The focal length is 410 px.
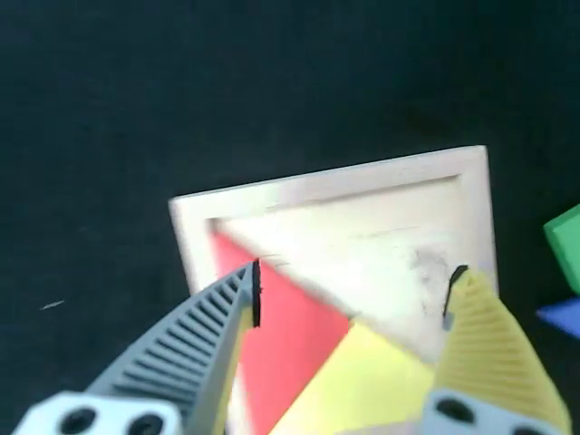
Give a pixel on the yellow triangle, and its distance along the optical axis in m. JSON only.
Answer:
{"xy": [363, 381], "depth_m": 0.171}

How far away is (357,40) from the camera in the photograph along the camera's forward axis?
14.6cm

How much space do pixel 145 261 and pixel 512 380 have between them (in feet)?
0.421

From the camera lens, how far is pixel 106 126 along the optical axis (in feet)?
0.496

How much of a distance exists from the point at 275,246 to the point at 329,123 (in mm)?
51

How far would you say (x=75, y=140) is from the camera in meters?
0.152

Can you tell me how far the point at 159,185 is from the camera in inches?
6.14

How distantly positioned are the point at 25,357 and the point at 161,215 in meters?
0.084

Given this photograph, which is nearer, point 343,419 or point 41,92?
point 41,92

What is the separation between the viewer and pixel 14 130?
0.495 ft

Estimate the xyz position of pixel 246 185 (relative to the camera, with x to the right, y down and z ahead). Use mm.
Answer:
(-13, -10, 156)

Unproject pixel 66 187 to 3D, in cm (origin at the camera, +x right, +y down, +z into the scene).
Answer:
(-8.0, -0.9, 15.6)

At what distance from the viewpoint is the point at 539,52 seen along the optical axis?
147mm

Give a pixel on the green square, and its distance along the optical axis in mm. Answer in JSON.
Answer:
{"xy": [567, 243], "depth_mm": 157}

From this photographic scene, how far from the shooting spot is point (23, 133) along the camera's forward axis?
0.496ft

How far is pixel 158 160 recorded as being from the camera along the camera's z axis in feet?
0.506

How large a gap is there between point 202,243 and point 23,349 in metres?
0.088

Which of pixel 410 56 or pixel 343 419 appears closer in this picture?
pixel 410 56
